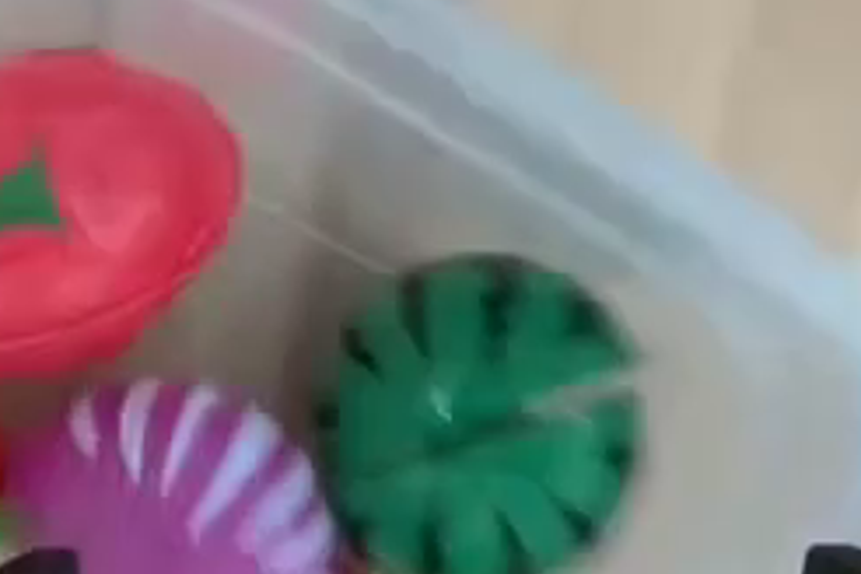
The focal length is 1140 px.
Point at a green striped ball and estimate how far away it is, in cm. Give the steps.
Position in the image: (484, 425)
Opposite edges: (327, 386), (635, 468)
Span in the image = sqrt((635 - 327)^2 + (468 - 386)^2) = 319 px
Real span ≈ 5.7 cm
Distance from the camera = focal length * real span / span in the image = 1140 * 5.7 / 319 = 20.4 cm
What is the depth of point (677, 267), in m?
0.261
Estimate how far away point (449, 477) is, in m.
0.189
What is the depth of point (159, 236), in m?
0.175
